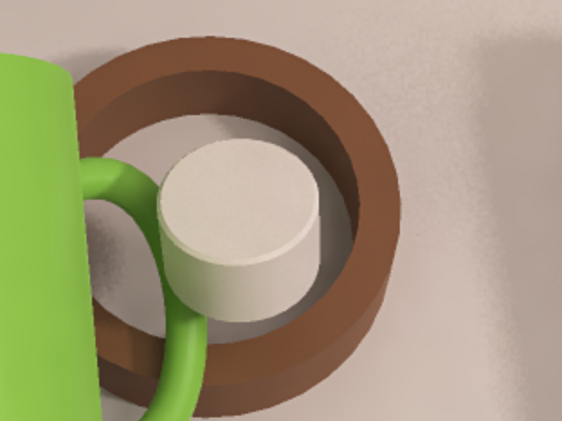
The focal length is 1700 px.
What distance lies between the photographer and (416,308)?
44.0 cm

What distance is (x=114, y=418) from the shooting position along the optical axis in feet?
1.393

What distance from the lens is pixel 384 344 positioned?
1.429ft

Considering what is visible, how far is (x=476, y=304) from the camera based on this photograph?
0.441 metres

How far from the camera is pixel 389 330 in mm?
437

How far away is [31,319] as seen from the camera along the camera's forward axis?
1.099 feet
